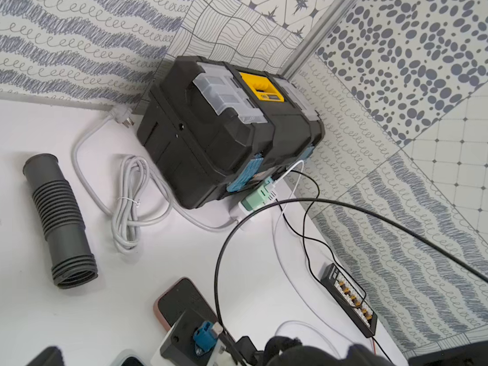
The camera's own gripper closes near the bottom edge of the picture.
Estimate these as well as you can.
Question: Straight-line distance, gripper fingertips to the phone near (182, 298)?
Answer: 33.5 cm

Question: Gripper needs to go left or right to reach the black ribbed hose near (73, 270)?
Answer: left

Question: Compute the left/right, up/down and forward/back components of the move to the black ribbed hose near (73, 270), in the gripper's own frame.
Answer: left 14.4 cm; down 13.0 cm; forward 19.3 cm

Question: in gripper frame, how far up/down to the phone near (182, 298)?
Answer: down 22.3 cm

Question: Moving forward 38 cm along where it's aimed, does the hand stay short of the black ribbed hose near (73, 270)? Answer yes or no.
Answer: no

